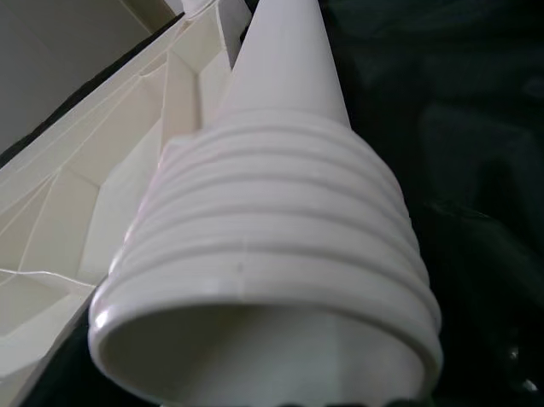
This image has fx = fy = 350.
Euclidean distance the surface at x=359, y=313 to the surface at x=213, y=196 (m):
0.030
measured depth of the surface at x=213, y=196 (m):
0.060
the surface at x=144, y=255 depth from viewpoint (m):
0.058
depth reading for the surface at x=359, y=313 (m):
0.050
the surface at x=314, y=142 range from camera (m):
0.069
